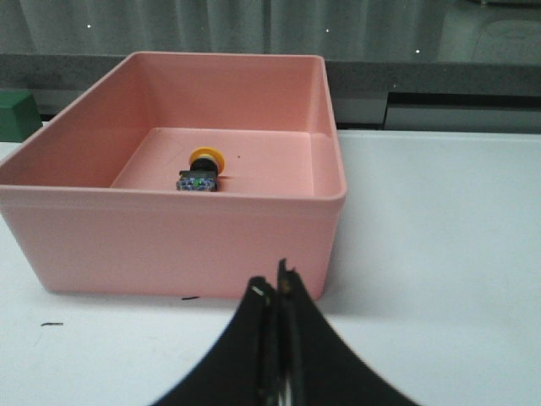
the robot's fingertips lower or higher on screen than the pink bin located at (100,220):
Lower.
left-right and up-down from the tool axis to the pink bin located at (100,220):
12 centimeters to the left, then 4 centimeters down.
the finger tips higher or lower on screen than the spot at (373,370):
Higher.
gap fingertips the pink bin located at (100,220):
20 centimeters.
